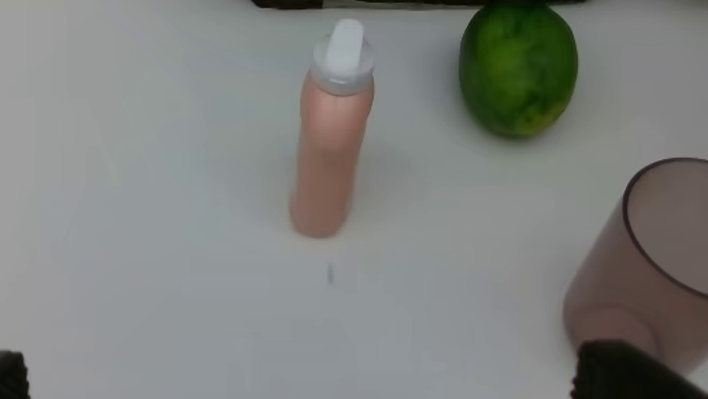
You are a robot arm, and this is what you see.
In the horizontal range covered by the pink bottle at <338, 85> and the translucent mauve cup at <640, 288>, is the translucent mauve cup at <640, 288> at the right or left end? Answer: right
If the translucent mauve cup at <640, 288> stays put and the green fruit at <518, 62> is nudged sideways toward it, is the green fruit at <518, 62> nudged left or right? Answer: right
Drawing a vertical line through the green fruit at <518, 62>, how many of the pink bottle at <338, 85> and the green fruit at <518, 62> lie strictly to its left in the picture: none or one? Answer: one
